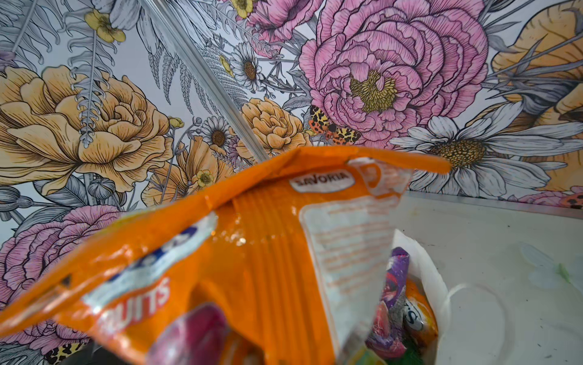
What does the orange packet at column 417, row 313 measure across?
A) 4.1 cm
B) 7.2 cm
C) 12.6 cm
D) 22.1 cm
A)
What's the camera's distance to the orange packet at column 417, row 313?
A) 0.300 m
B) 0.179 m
A)
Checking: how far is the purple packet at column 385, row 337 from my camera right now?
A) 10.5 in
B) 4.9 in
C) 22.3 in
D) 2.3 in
A)
